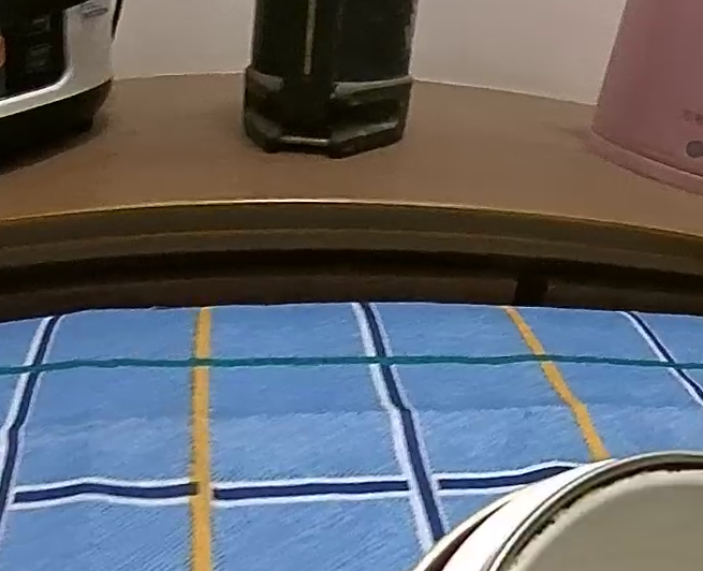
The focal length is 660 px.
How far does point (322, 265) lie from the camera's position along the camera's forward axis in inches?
14.48

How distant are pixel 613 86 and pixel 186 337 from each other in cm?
40.2

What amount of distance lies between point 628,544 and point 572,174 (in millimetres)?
384

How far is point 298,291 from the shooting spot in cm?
36.9

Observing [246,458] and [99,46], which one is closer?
[246,458]

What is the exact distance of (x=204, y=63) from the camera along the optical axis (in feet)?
2.250

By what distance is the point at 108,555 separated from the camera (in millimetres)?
194

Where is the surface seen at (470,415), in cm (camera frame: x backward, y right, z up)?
(-27.0, 5.0, -5.4)

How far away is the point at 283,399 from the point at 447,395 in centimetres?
7.1

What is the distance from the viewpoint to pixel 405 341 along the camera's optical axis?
1.041 ft

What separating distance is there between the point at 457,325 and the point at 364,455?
0.112 m

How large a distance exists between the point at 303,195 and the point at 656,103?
0.304 meters

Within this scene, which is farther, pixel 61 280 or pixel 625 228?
pixel 625 228

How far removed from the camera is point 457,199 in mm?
372

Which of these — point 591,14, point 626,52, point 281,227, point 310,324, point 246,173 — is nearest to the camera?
point 310,324

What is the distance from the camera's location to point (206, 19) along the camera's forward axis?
66.3 cm

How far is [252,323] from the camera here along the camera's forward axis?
0.321m

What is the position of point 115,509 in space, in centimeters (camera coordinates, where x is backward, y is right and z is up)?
(-21.2, -8.5, -7.3)

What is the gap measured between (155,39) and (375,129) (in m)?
0.363

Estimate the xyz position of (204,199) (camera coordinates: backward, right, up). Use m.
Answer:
(-0.345, -0.077, 0.048)

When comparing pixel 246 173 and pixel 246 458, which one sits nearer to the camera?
pixel 246 458

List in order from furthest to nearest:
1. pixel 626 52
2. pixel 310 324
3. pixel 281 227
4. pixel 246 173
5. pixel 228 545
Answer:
pixel 626 52
pixel 246 173
pixel 281 227
pixel 310 324
pixel 228 545

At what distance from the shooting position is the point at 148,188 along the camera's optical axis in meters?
0.360
